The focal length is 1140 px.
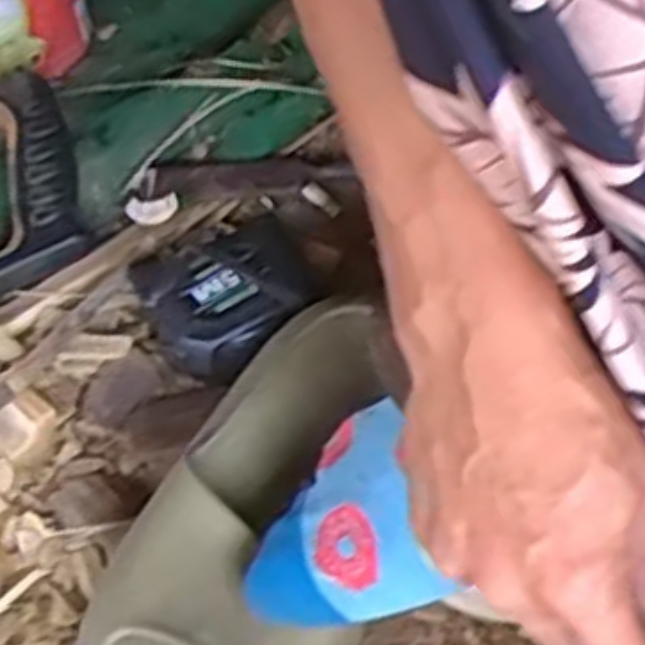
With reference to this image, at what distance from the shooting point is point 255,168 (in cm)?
65.4

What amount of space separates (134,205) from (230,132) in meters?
0.07

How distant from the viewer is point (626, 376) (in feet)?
1.04

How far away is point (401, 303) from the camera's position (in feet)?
1.17

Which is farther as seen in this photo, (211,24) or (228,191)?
(211,24)

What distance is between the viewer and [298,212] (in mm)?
656

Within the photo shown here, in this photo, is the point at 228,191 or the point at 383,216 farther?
the point at 228,191

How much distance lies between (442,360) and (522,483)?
0.04 metres

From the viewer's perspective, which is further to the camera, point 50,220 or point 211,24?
point 211,24

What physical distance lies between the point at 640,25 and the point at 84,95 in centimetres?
52.2

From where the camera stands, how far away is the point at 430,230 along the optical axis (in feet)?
1.12

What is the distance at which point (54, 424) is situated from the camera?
59.2 cm

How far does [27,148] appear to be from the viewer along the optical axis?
62.3cm

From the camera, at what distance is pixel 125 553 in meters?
0.51

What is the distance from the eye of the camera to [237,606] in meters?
0.48

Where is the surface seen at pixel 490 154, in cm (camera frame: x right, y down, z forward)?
(4.5, -4.5, 30.1)

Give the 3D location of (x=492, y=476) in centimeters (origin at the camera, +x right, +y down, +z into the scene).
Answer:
(5.2, 4.6, 34.2)

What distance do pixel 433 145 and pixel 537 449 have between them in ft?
0.31

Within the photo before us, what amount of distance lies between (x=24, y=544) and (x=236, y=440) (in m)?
0.11

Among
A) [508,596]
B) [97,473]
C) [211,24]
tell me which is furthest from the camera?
[211,24]

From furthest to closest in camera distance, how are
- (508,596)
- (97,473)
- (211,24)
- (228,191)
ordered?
(211,24), (228,191), (97,473), (508,596)

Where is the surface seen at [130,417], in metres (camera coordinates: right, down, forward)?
(-0.094, 0.047, 0.588)

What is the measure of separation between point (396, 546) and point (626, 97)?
0.24 meters
